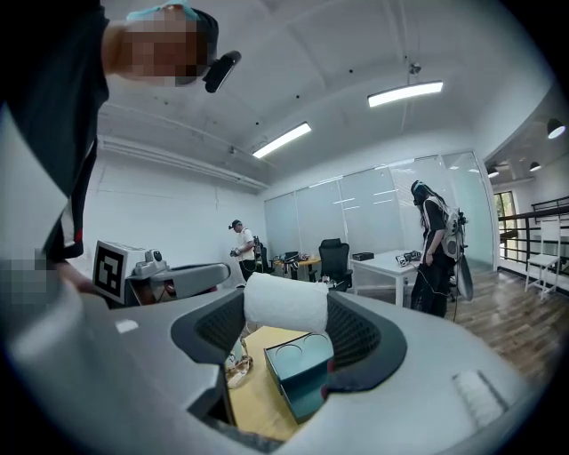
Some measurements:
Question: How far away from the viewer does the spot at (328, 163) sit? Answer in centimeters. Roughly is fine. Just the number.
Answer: 278

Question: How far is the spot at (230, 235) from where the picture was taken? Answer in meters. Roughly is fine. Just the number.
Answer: 3.10

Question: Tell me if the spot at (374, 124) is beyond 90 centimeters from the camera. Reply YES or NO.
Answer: YES

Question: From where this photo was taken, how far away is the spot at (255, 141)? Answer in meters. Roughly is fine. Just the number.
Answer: 2.74

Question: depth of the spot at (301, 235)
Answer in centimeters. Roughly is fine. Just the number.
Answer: 314

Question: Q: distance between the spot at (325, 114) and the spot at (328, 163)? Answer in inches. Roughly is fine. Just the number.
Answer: 42

